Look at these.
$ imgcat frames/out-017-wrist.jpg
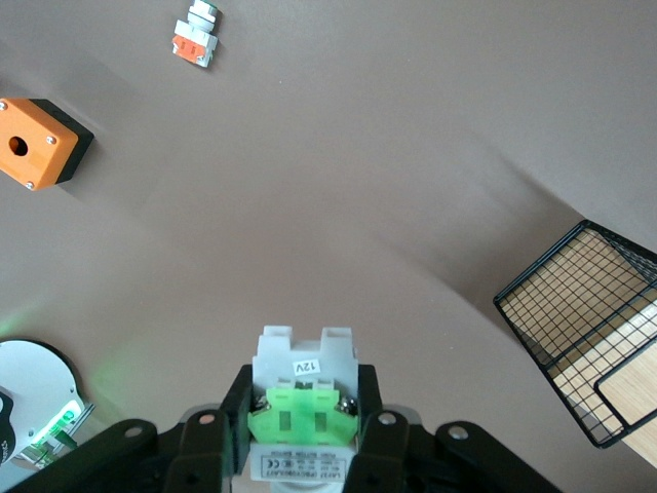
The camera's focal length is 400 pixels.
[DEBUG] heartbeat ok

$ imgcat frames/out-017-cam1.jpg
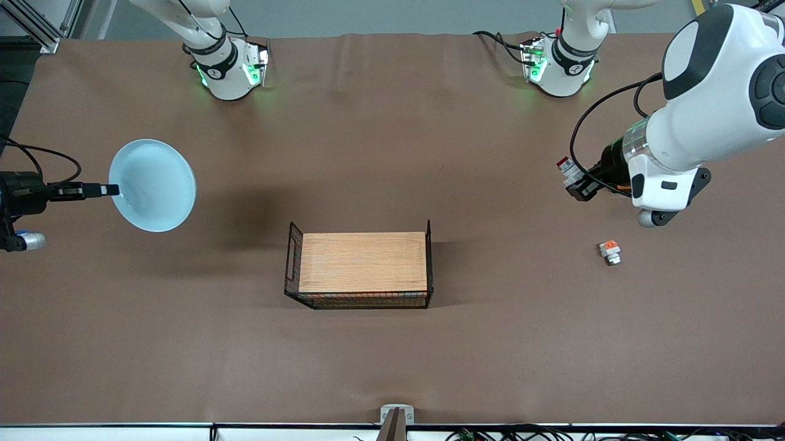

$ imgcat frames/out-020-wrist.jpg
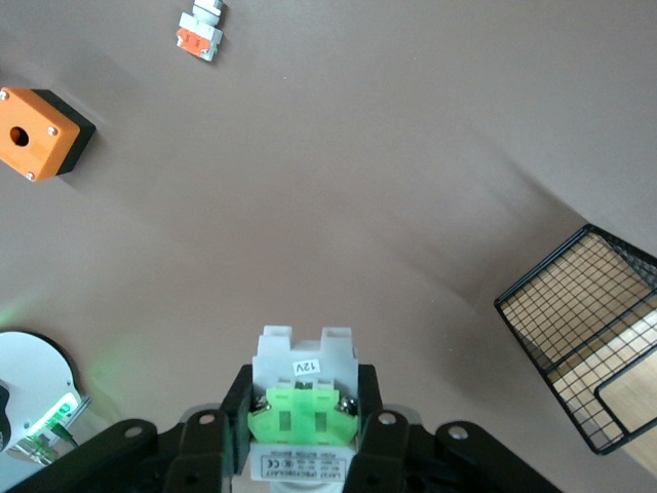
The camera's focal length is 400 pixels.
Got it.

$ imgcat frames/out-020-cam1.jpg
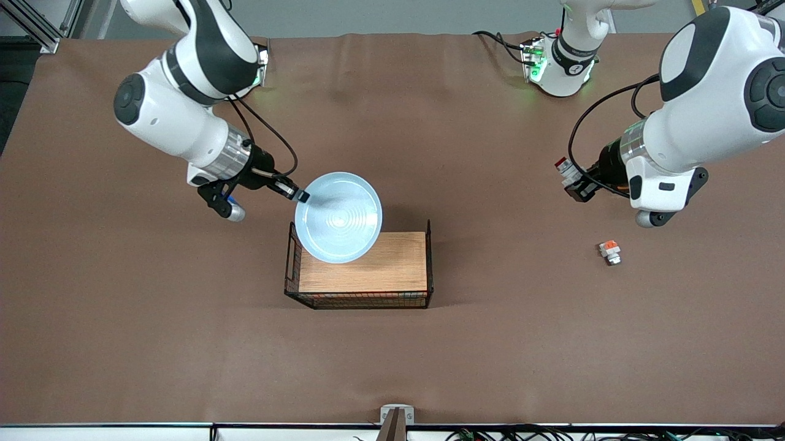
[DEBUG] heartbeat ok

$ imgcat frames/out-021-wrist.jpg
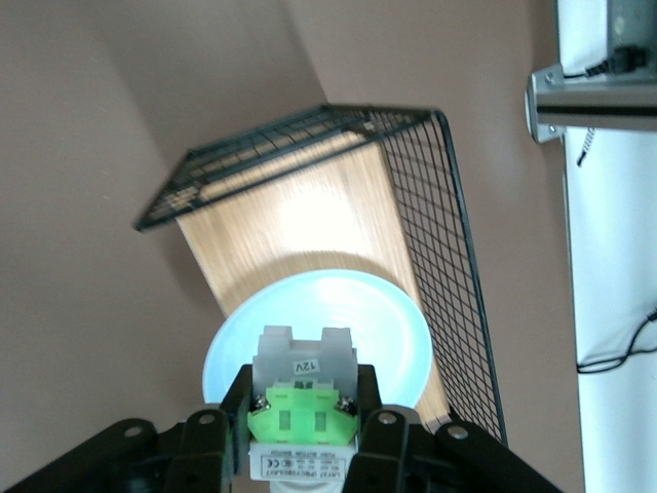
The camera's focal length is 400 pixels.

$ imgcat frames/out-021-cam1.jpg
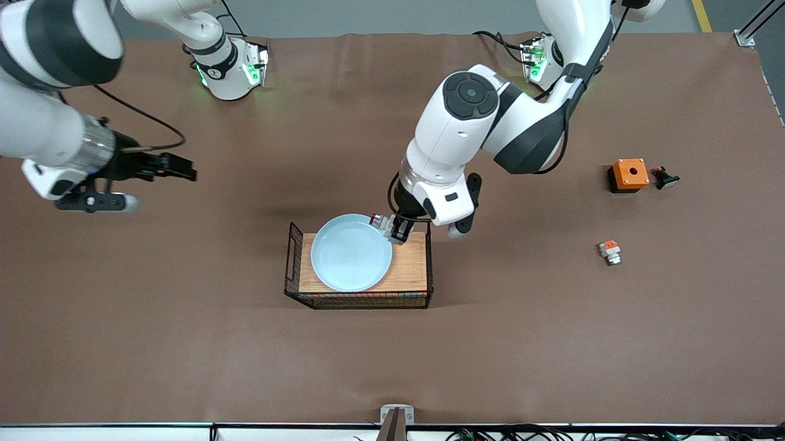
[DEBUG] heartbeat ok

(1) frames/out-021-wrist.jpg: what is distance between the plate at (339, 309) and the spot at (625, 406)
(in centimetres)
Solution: The segment joining the plate at (339, 309) and the spot at (625, 406) has a length of 69.6 centimetres.
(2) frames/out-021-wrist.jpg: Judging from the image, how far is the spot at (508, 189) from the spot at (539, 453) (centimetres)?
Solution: A string stretched from the spot at (508, 189) to the spot at (539, 453) would measure 49.5 centimetres.
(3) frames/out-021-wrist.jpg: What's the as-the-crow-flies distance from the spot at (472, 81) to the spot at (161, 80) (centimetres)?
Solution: The straight-line distance between the spot at (472, 81) and the spot at (161, 80) is 32.9 centimetres.
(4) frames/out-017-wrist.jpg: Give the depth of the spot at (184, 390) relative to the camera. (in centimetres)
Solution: From the lens, the spot at (184, 390) is about 63.0 centimetres away.
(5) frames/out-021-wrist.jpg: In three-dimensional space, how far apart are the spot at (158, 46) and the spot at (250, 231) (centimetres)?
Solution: The spot at (158, 46) and the spot at (250, 231) are 21.9 centimetres apart.
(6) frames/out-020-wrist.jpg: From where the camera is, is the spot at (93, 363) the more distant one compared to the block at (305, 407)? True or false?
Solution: True.
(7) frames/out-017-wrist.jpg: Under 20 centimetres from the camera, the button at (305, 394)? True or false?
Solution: True.
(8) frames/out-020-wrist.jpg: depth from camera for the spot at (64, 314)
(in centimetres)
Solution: Measured from the camera, the spot at (64, 314) is 59.3 centimetres away.
